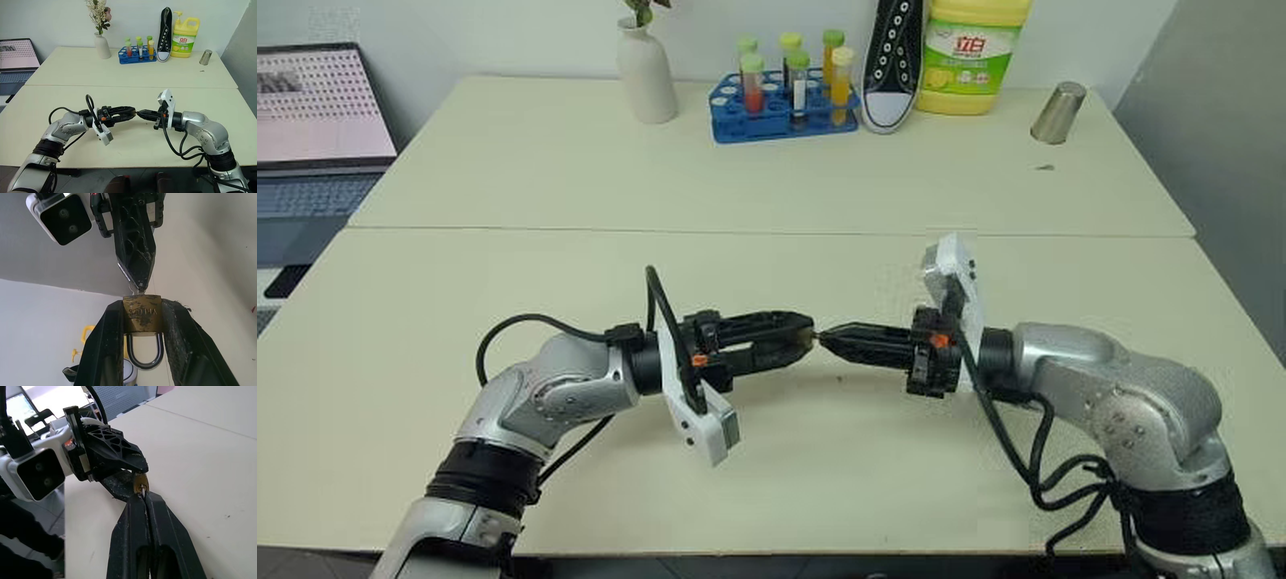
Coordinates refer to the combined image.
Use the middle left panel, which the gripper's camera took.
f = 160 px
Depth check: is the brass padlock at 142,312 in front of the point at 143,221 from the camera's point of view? Yes
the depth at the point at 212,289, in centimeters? About 22.5 cm
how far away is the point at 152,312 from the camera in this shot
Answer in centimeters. About 8.8 cm
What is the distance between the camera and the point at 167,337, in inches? About 3.2 in
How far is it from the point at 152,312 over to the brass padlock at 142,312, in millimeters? About 5 mm
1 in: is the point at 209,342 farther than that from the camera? Yes
